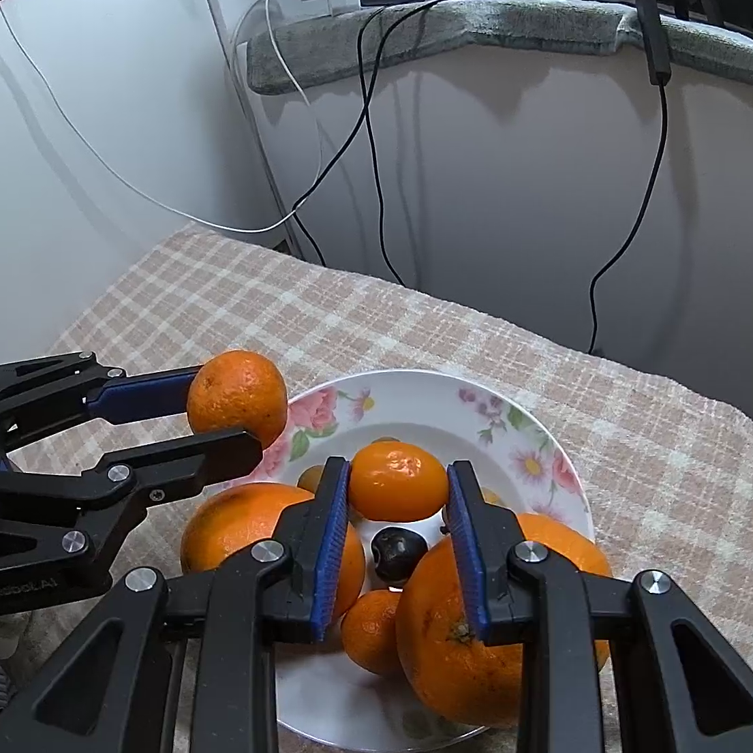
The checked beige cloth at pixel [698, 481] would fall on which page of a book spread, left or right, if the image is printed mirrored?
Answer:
left
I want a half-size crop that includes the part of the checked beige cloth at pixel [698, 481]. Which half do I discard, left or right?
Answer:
left
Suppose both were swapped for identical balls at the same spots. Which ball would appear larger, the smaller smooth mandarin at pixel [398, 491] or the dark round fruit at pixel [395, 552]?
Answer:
the smaller smooth mandarin
